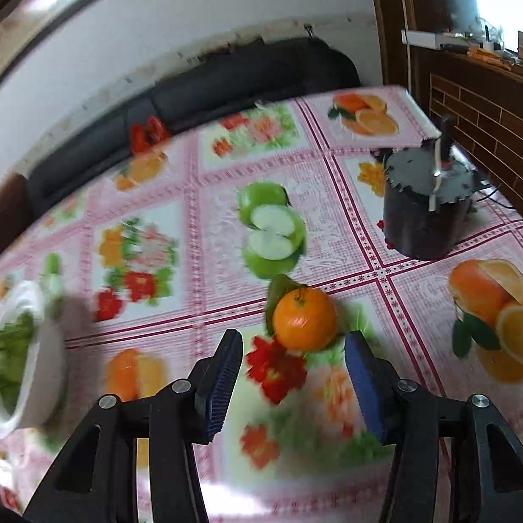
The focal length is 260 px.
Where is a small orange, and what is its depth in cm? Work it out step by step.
Position in the image: (304, 316)
Edges: (300, 287), (309, 351)
Apparent span = √((309 − 300)² + (351 − 287)²) = 65 px
Physical span ≈ 3.2 cm
Distance = focal length × physical span / apparent span = 260 × 3.2 / 65 = 12.8 cm
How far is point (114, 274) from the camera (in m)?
0.189
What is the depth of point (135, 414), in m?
0.063
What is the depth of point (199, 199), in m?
0.206
